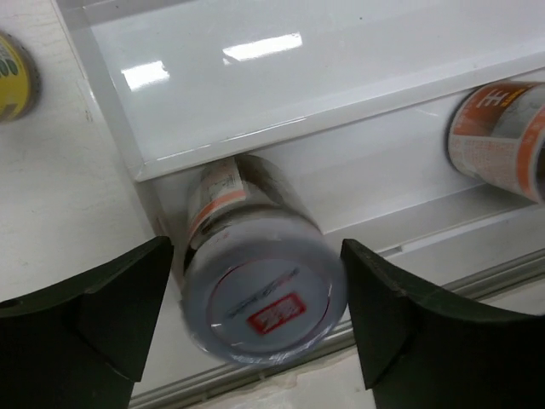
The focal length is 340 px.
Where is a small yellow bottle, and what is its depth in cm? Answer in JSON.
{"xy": [20, 78], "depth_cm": 14.5}
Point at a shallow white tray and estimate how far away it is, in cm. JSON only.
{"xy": [201, 81], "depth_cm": 17.6}
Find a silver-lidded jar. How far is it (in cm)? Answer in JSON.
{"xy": [264, 290], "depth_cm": 11.4}
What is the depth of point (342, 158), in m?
0.210
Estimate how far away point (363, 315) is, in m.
0.118
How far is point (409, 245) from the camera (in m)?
0.199
